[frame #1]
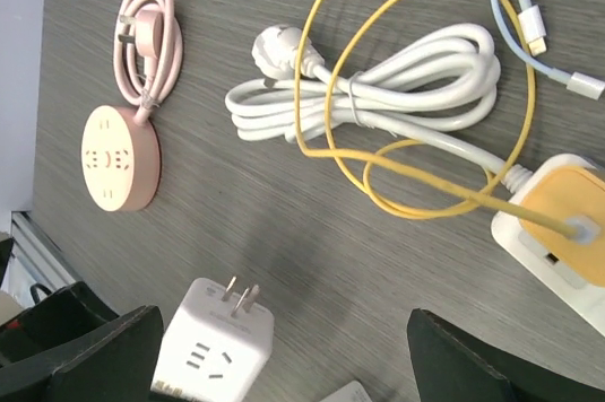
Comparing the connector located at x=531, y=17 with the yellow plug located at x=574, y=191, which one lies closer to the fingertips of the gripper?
yellow plug
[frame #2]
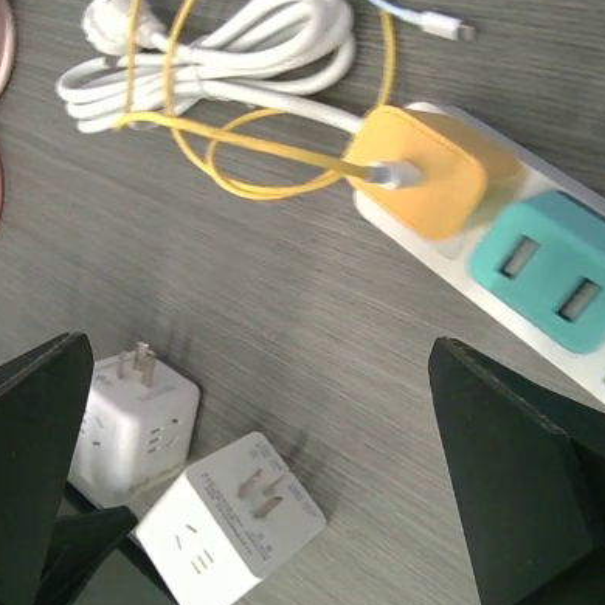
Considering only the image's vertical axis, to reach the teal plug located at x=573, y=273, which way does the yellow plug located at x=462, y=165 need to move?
down
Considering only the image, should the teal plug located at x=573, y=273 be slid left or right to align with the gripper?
left
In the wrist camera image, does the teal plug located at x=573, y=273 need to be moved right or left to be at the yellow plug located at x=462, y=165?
left
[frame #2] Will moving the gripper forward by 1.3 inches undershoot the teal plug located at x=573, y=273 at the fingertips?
No.
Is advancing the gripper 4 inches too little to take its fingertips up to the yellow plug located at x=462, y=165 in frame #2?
No.
